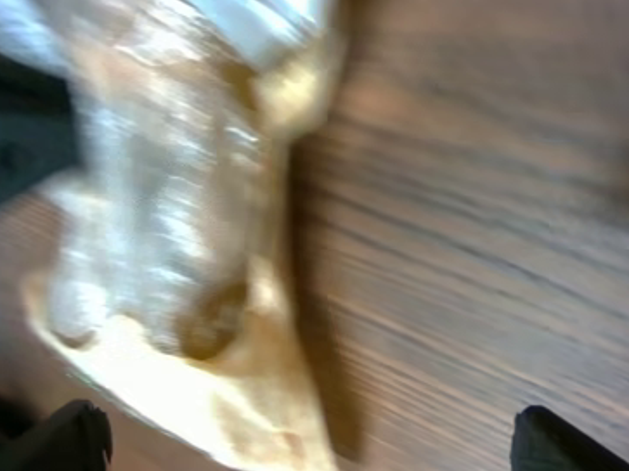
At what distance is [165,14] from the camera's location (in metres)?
0.119

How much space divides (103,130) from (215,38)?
0.037 metres

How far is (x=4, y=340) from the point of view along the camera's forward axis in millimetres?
387

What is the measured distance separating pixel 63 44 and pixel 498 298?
12.0cm

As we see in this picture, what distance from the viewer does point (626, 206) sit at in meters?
0.108

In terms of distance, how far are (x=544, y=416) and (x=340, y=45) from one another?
3.30 inches

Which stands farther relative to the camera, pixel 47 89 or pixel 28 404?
pixel 28 404

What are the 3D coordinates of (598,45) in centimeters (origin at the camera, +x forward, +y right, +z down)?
(9.5, 4.9, -3.3)

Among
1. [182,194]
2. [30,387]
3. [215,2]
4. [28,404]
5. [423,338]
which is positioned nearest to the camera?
[215,2]

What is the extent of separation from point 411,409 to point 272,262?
69 millimetres

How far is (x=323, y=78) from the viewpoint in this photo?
0.126m

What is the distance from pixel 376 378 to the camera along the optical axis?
18.1 cm

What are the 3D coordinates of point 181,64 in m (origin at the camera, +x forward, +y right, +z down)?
(0.122, -0.029, -0.037)

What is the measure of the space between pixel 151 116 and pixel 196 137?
1.2 cm

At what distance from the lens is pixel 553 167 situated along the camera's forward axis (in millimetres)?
111

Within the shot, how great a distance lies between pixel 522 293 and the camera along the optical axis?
0.132 meters

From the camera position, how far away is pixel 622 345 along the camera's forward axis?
12.5cm

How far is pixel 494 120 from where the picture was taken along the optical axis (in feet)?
0.370

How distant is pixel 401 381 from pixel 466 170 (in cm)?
8.0

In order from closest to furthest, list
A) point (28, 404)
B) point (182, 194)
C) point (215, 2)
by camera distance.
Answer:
point (215, 2)
point (182, 194)
point (28, 404)

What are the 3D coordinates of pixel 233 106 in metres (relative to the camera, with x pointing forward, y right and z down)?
(0.125, -0.018, -0.029)

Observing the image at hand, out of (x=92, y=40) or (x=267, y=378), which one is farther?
(x=267, y=378)

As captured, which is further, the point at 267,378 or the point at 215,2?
the point at 267,378
